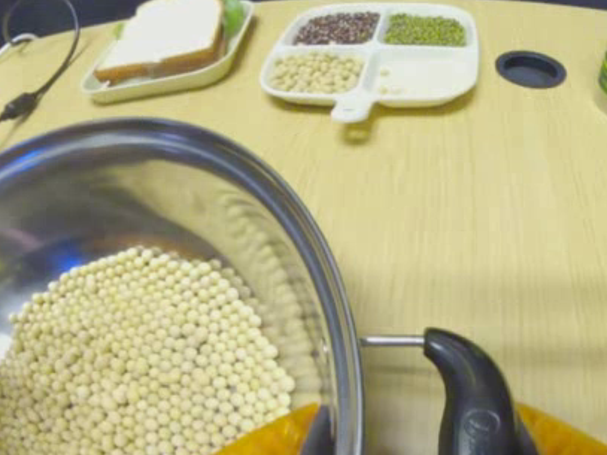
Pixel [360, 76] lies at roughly 334 mm from the camera.
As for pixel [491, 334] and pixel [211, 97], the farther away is pixel [211, 97].
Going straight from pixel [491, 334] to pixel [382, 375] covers 54 mm.
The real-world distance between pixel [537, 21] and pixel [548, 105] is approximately 162 mm.
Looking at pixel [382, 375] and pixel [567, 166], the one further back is pixel [567, 166].
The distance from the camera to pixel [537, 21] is 385 mm.
